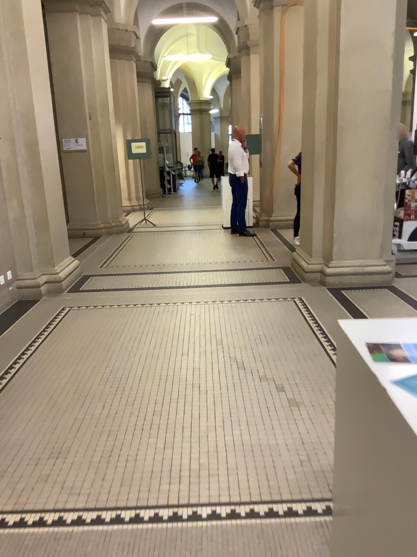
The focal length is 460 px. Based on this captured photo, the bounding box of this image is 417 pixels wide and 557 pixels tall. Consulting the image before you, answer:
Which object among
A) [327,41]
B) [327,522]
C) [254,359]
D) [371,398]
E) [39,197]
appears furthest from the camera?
[39,197]

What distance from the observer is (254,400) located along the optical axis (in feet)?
9.14

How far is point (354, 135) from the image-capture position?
4.67 m

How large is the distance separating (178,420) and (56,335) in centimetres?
175

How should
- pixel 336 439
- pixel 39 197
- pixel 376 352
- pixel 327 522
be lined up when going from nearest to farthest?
pixel 376 352
pixel 336 439
pixel 327 522
pixel 39 197

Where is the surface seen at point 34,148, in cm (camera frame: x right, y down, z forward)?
(-181, -130, 483)

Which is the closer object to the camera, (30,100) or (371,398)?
(371,398)

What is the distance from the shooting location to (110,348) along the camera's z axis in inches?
143

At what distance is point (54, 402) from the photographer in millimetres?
2838

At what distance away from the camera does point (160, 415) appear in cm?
265

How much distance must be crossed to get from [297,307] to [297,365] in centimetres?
123

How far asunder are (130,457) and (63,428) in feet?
1.62

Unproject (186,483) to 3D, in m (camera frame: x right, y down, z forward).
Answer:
(-0.09, 0.96, 2.10)

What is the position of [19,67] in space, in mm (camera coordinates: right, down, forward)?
(-1908, -2076, 4688)

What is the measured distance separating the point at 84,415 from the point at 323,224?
10.8ft

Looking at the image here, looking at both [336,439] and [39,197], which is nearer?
[336,439]

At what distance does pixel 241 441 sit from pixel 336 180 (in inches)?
127

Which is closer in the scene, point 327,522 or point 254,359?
point 327,522

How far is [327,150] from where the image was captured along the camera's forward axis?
4.80m

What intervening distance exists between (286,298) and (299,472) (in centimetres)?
263

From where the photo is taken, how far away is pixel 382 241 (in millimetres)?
4977

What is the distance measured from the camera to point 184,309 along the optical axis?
14.7 ft

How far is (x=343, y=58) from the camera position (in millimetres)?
4539
